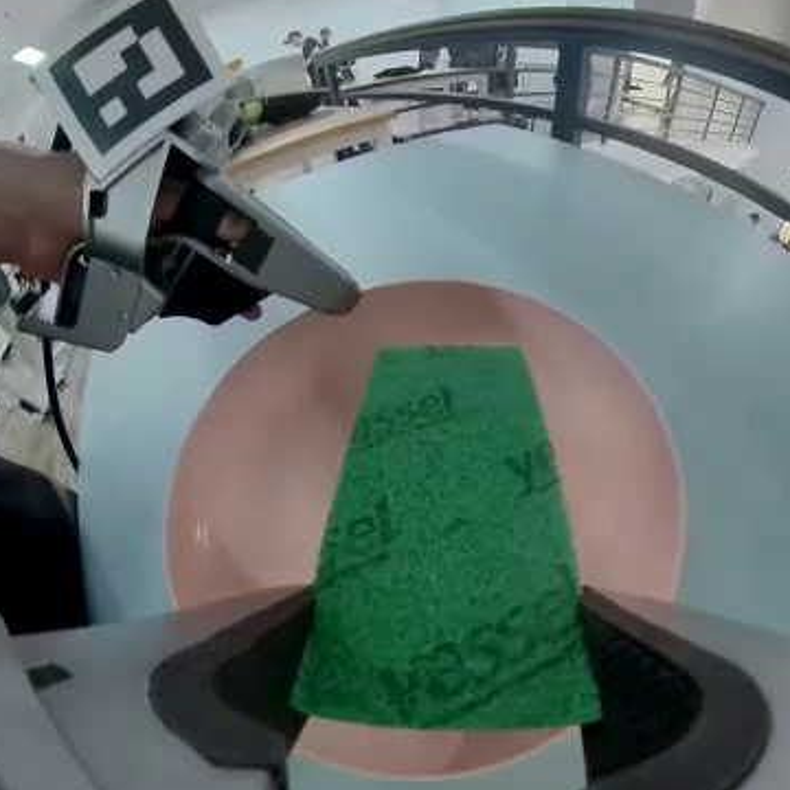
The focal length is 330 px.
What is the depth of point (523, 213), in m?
0.338
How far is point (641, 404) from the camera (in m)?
0.158
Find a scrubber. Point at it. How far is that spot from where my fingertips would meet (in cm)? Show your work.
Where the fingertips would meet: pixel (425, 583), depth ~ 10.7 cm
Scrubber: pixel (448, 543), depth ~ 10.2 cm
Forward = object depth - fingertip depth = 10.2 - 10.7 = -0.5 cm
Right of the fingertips ~ 0.8 cm
Down from the fingertips ~ -1.7 cm
Distance = sqrt(forward**2 + right**2 + down**2) = sqrt((-0.5)**2 + 0.8**2 + (-1.7)**2) = 1.9 cm
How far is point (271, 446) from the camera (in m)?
0.183
